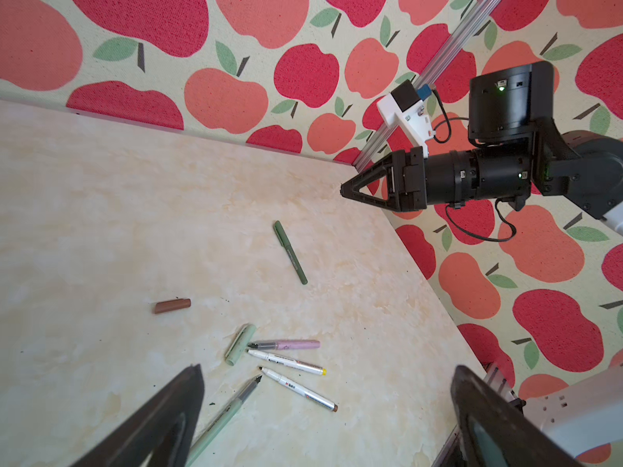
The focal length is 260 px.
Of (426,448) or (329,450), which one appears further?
(426,448)

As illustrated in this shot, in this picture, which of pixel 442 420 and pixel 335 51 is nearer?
pixel 442 420

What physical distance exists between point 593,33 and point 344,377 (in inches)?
33.21

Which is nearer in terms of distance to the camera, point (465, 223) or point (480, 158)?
point (480, 158)

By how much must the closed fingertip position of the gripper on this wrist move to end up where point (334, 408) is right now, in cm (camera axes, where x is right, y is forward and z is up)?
(3.0, 29.7, -19.4)

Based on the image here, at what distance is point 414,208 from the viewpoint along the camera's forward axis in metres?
0.29

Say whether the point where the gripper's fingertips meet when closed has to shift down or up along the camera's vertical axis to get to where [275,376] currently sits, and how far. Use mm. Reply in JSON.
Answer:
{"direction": "down", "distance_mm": 139}

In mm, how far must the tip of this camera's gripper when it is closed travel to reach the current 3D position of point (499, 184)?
282

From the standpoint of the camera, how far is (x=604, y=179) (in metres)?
0.22

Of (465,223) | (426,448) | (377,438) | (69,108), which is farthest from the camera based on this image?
(465,223)

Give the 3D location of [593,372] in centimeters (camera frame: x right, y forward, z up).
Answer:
(63.9, 56.0, -29.4)

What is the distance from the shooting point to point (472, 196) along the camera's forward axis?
287 mm

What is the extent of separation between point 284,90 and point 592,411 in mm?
763

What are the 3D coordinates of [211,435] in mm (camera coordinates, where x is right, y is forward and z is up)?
(-111, 304, -211)

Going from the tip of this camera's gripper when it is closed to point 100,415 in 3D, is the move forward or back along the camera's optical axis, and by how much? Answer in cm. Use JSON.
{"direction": "forward", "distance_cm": 18.0}

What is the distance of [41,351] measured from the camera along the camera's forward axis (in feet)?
0.92

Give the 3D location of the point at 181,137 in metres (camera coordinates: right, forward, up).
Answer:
(-0.268, 0.555, 0.188)

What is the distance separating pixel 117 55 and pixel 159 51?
0.211ft

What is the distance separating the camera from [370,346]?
1.661 ft

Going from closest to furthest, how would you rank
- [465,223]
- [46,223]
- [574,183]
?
1. [574,183]
2. [46,223]
3. [465,223]

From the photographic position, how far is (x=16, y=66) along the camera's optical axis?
0.41 meters

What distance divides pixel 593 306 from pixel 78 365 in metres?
0.91

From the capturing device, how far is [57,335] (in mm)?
291

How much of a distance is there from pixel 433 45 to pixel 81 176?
0.87m

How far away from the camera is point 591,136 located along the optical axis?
0.768ft

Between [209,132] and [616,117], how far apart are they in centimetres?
89.1

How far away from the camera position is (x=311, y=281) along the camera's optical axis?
0.52 metres
